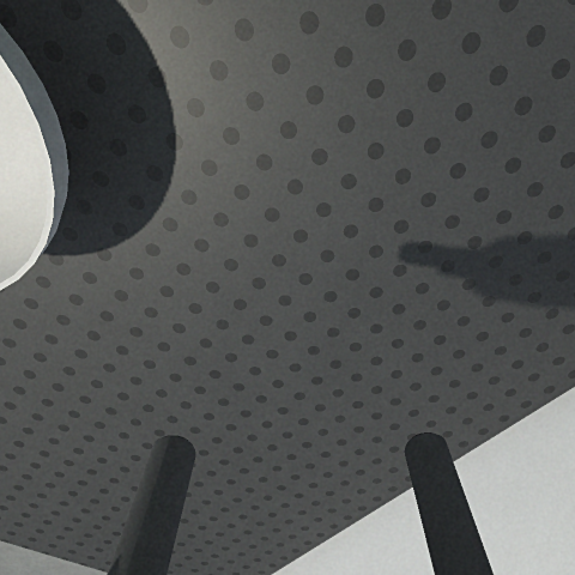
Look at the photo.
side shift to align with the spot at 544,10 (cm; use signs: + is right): 13
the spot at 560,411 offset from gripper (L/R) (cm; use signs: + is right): 25
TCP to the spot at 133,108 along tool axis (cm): 17
